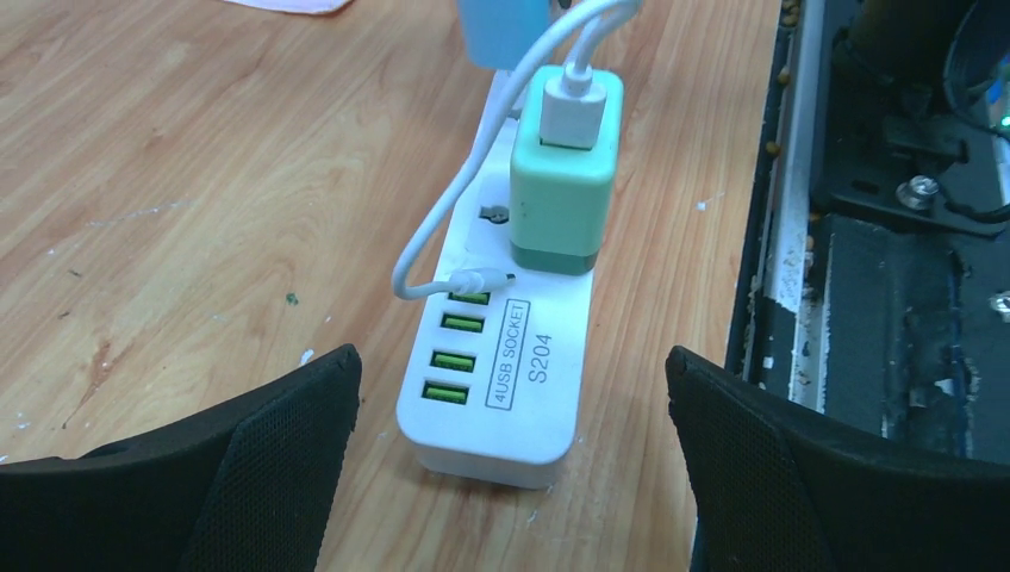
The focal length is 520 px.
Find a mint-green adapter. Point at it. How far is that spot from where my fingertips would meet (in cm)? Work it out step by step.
Where the fingertips would meet: at (511, 355), depth ≈ 14.9 cm
Mint-green adapter: at (562, 178), depth ≈ 12.3 cm
Forward = object depth − fingertip depth = 12.3 − 14.9 = -2.6 cm
Right of the fingertips ≈ 1.2 cm
Down from the fingertips ≈ -4.6 cm
Straight-line distance = √(forward² + right² + down²) = √((-2.6)² + 1.2² + (-4.6)²) = 5.4 cm
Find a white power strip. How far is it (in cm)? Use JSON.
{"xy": [492, 381], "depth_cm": 14.0}
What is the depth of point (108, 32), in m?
0.275
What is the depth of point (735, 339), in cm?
18.4
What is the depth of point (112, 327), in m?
0.184
